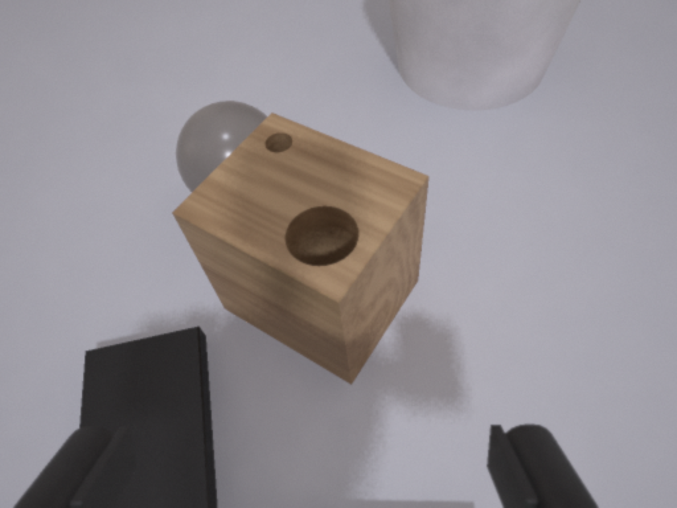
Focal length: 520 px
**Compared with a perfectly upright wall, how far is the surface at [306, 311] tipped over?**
0°

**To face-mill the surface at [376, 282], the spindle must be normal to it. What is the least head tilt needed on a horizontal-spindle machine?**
0°

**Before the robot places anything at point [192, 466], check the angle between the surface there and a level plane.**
0°

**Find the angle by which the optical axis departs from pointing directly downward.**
34°

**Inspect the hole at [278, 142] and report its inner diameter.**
1.1 cm

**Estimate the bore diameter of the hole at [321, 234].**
2.6 cm

